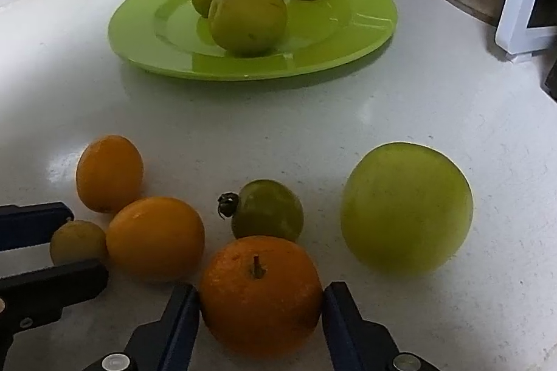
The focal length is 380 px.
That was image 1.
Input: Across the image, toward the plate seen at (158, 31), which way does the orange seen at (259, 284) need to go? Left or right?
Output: left
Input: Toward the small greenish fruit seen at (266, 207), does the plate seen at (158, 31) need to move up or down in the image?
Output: down
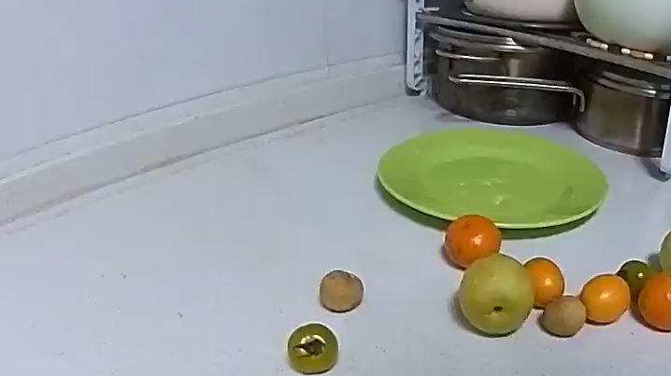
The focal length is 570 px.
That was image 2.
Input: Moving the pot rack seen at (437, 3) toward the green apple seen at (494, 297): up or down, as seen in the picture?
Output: down
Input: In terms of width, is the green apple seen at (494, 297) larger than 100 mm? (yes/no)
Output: no
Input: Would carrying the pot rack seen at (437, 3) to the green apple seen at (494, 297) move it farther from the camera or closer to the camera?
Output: closer
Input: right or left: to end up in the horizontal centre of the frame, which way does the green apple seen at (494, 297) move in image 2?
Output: left
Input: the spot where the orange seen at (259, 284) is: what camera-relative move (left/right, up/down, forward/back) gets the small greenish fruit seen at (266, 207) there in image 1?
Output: 2 mm to the left, 20 mm down, 32 mm back
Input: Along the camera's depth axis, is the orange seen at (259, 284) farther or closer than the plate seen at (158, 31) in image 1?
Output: closer
